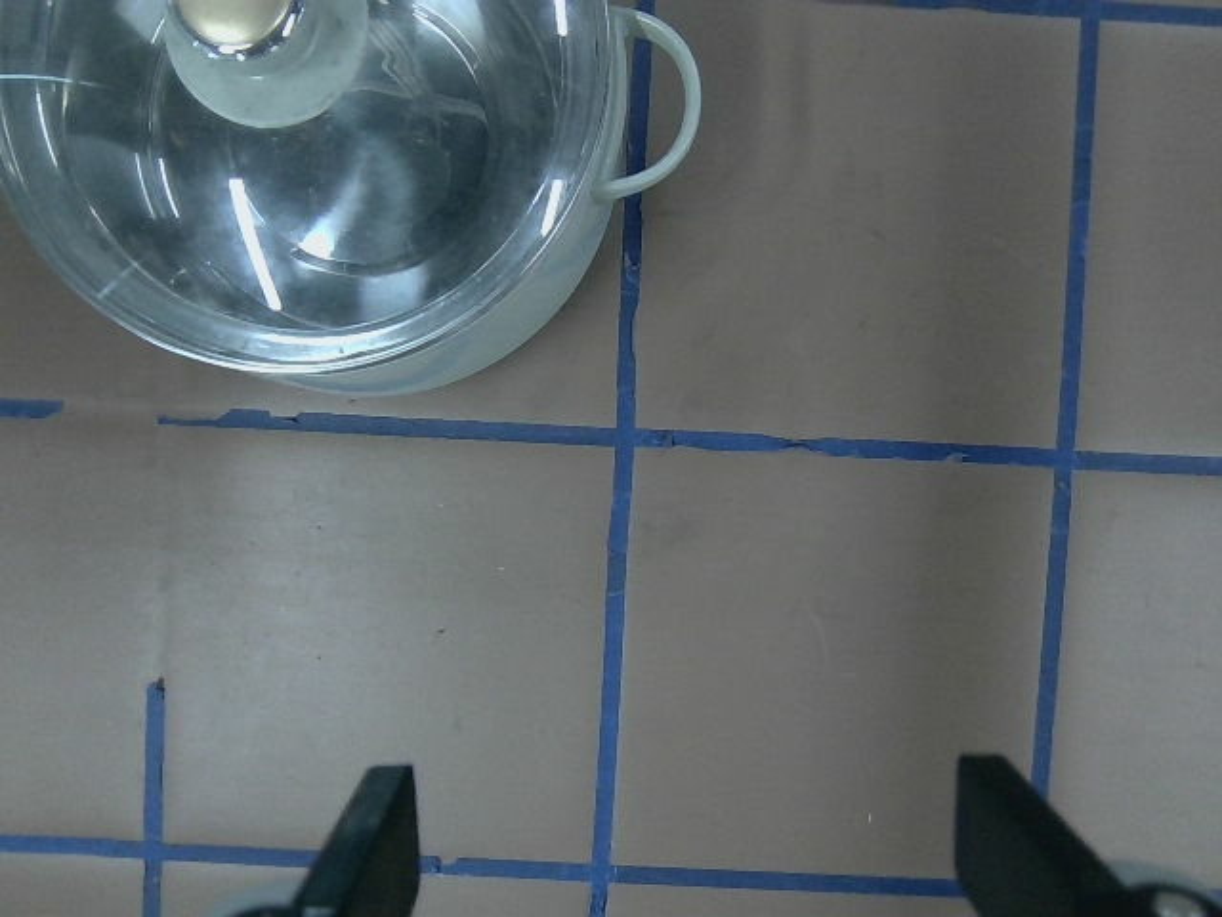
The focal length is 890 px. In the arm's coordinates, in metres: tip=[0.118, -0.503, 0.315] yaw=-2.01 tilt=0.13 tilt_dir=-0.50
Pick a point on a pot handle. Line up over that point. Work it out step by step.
Pot handle: pixel (608, 190)
Where the gripper would land: (635, 579)
Gap right in the image: about -0.010 m
Gap up in the image: about 0.174 m
Image right, in the arm's axes = (cos(yaw), sin(yaw)) = (cos(-2.01), sin(-2.01)) = (-0.425, -0.905)
Image up, in the arm's axes = (-sin(yaw), cos(yaw)) = (0.905, -0.425)
Move = gap right * image right + gap up * image up = -0.010 * (-0.425, -0.905) + 0.174 * (0.905, -0.425) = (0.162, -0.065) m
Target = tip + move = (0.118, -0.503) + (0.162, -0.065) = (0.280, -0.568) m
Length of the move = sqrt(0.162^2 + (-0.065)^2) = 0.175 m
Already lined up (within 0.02 m)? 0.175 >= 0.02, so no
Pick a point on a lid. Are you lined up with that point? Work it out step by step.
Lid: pixel (287, 186)
Where the gripper would land: (635, 579)
Gap right in the image: about -0.152 m
Gap up in the image: about 0.186 m
Image right, in the arm's axes = (cos(yaw), sin(yaw)) = (cos(-2.01), sin(-2.01)) = (-0.425, -0.905)
Image up, in the arm's axes = (-sin(yaw), cos(yaw)) = (0.905, -0.425)
Move = gap right * image right + gap up * image up = -0.152 * (-0.425, -0.905) + 0.186 * (0.905, -0.425) = (0.233, 0.059) m
Target = tip + move = (0.118, -0.503) + (0.233, 0.059) = (0.351, -0.444) m
Length of the move = sqrt(0.233^2 + 0.059^2) = 0.240 m
Lined up (within 0.02 m)? 0.240 >= 0.02, so no
